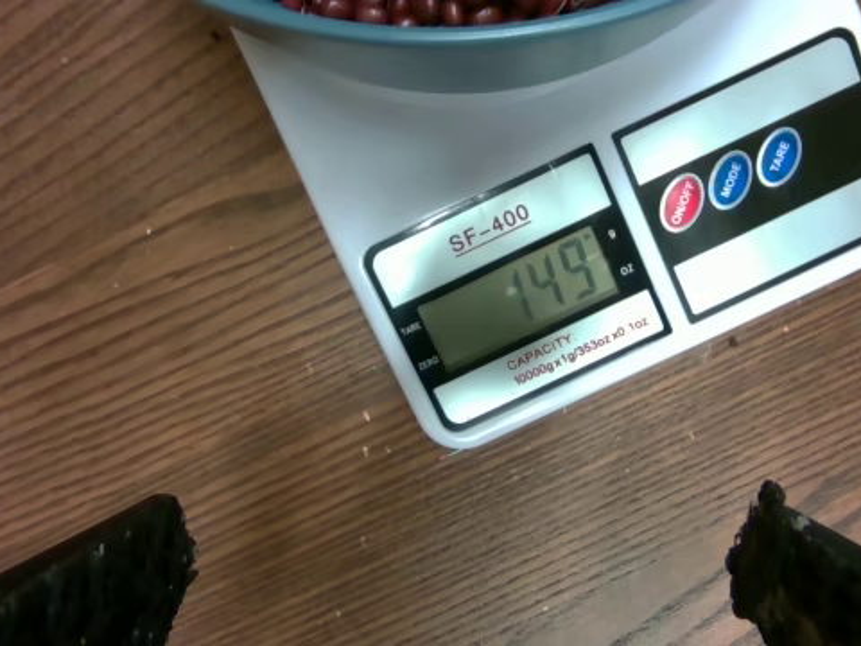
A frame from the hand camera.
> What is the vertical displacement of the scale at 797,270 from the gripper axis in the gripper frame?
1.5 centimetres up.
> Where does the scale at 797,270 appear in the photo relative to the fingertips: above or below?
Above.
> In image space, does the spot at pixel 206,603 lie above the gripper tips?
No.
